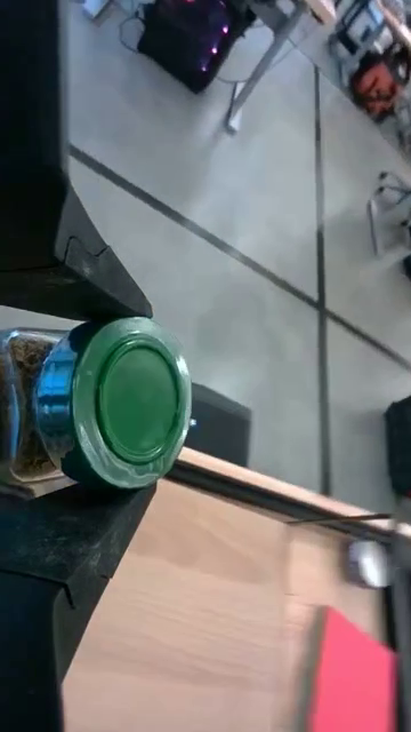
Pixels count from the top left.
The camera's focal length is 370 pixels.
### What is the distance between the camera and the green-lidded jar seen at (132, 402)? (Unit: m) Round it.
I'd estimate 0.1 m.

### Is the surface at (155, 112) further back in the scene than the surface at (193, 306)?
Yes.

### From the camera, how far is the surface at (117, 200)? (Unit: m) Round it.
1.7 m or so.

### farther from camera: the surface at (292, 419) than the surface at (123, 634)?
Yes.

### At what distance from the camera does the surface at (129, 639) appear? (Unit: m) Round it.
Maybe 0.3 m.

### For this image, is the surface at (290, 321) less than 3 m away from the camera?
Yes.

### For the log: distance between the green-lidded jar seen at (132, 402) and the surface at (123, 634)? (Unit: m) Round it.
approx 0.3 m

